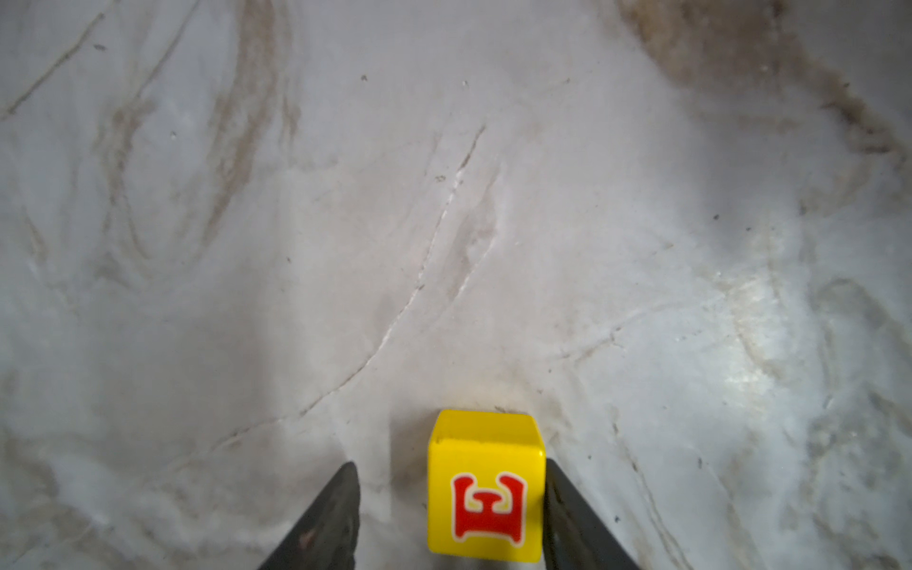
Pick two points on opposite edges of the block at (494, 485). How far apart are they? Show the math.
True size ≈ 2.7 cm
Endpoints: (428, 483), (544, 488)
Apparent size = sqrt((544 - 428)^2 + (488 - 483)^2) = 116 px
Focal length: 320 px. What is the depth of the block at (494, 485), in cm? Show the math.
Distance = focal length * true size / apparent size = 320 * 2.7 / 116 = 7.4 cm
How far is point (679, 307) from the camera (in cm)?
8.8
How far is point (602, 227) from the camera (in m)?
0.088
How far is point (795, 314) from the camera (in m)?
0.085
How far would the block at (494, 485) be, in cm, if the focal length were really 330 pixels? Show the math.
Distance = focal length * true size / apparent size = 330 * 2.7 / 116 = 7.7 cm
